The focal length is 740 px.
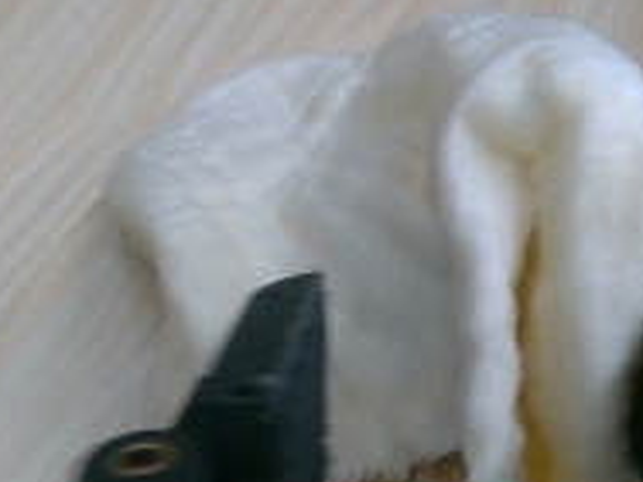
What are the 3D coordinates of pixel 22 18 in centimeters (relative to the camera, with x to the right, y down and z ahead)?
(-8.1, -6.0, 21.5)

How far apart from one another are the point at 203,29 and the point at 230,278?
96 millimetres

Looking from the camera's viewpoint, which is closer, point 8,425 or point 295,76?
point 8,425

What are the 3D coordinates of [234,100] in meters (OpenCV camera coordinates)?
(-0.021, -0.034, 0.189)

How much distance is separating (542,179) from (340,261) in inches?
1.91

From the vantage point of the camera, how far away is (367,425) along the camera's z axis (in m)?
0.101

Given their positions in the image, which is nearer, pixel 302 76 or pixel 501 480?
pixel 501 480

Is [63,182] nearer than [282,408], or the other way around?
[282,408]

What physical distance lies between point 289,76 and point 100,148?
0.049 m

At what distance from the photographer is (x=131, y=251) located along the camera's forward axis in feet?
0.561

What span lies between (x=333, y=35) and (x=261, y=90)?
41mm

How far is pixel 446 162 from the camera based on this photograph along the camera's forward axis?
3.80 inches

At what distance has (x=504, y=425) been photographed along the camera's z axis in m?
0.086

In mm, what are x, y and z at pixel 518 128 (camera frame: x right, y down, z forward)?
(25, -14, 94)

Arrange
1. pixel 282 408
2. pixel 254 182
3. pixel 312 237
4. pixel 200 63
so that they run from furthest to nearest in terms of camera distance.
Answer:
pixel 200 63, pixel 254 182, pixel 312 237, pixel 282 408

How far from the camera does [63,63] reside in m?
0.206

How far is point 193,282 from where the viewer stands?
149 mm

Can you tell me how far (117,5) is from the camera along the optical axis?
22.1 cm

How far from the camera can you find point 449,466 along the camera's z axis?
0.088m

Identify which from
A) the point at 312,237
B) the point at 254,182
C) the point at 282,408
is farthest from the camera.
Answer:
the point at 254,182

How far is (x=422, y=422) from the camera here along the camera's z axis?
3.72 inches
